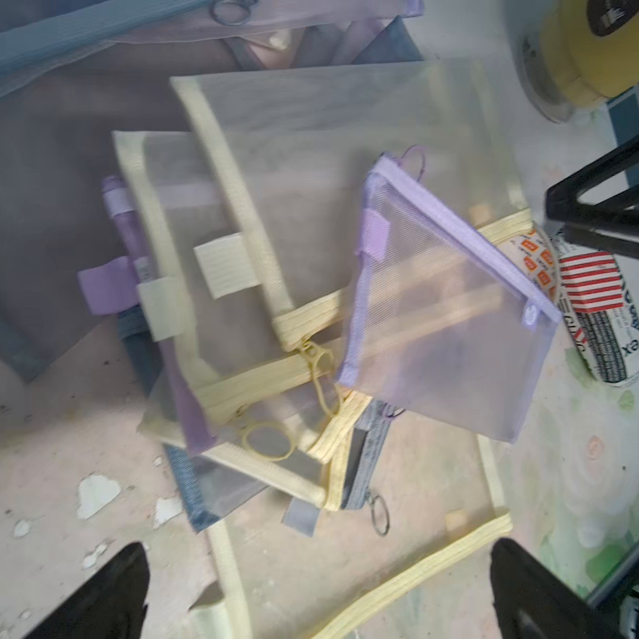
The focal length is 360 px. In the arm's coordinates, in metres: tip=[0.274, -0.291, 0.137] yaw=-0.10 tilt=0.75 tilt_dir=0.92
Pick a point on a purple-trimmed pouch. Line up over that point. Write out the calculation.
Purple-trimmed pouch: pixel (444, 327)
Spot straight below the gripper: (241, 471)
Error right in the image: about 0.114 m
Error up in the image: about 0.072 m
Image right, in the arm's axes = (cos(yaw), sin(yaw)) = (cos(-0.10), sin(-0.10)) = (0.995, -0.100)
Image up, in the arm's axes = (-sin(yaw), cos(yaw)) = (0.100, 0.995)
Move = error right * image right + error up * image up = 0.114 * (0.995, -0.100) + 0.072 * (0.100, 0.995) = (0.121, 0.060) m
Target = tip + move = (0.274, -0.291) + (0.121, 0.060) = (0.395, -0.231) m
Length of the move = sqrt(0.121^2 + 0.060^2) = 0.135 m
Lined up before moving (within 0.02 m)? 0.135 >= 0.02, so no
